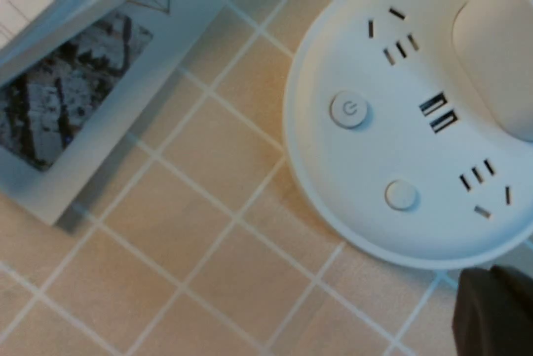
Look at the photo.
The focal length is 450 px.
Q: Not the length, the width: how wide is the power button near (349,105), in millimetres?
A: 15 mm
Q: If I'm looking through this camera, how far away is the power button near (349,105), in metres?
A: 0.178 m
